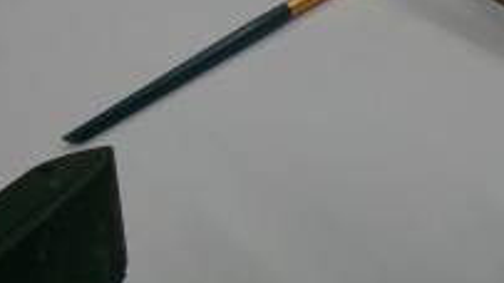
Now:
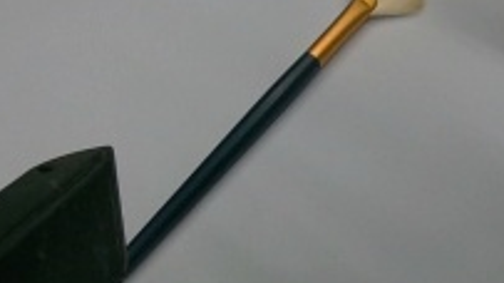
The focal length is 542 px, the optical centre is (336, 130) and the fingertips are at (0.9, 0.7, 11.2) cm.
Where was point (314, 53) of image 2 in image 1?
[289, 4]
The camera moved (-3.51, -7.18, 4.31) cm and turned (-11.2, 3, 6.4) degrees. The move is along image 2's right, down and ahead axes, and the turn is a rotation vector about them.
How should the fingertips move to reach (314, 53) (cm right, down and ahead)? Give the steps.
Match in image 1: (289, 4)
Lens distortion: small
Without the rotation = (289, 4) rotated by (11.2, -3, -6.4) degrees = (235, -107)
Disparity in y = -107 - 53 = -160 px
Pixels from centre = -107 - 130 = -237 px
Depth = (focal length * move down - pixels from centre * move ahead) / disparity = (542 * (-7.18) - (-237) * 4.31) / (-160) = (-3891.56 - (-1021.47)) / (-160) = -2870.09 / (-160) = 17.9 cm
Right of the camera = (x - centre x) * depth / focal length = (314 - 336) * 17.9 / 542 = -0.7 cm
Down from the camera = (y - centre y) * depth / focal length = (53 - 130) * 17.9 / 542 = -2.5 cm
From the fingertips = (right, down, depth) - fingertips = (-0.7, -2.5, 17.9) - (0.9, 0.7, 11.2) = (-1.6, -3.2, 6.7) cm
Between the fingers? no
